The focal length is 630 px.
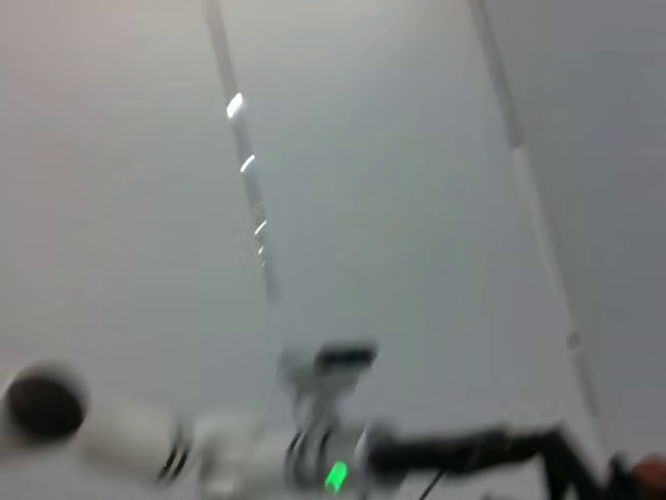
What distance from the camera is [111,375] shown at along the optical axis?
76.9cm

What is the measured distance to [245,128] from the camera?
33.51 inches

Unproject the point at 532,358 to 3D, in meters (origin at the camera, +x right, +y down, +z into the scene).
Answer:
(0.264, 0.147, 0.869)

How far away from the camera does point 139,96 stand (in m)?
0.83

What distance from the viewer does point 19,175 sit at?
2.575ft

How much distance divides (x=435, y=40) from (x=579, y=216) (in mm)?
327

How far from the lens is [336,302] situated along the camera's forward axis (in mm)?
833

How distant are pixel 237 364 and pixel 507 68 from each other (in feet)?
1.88

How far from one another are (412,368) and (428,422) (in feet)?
0.24

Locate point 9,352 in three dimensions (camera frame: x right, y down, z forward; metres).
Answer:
(-0.390, 0.119, 0.752)

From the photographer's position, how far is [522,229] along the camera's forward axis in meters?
0.90

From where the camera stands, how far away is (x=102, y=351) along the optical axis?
0.77 m

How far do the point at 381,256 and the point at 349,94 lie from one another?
0.769 ft

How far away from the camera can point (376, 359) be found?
0.83 meters

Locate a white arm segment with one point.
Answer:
[240,449]
